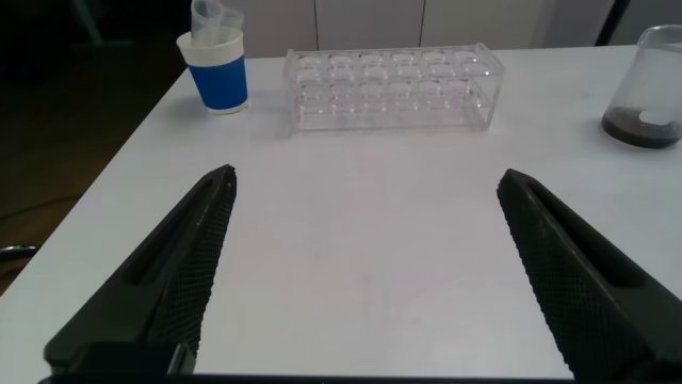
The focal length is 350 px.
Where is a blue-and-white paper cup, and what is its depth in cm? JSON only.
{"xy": [214, 62], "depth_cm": 40.2}
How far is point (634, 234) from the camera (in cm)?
28.3
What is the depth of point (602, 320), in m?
0.07
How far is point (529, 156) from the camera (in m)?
0.36
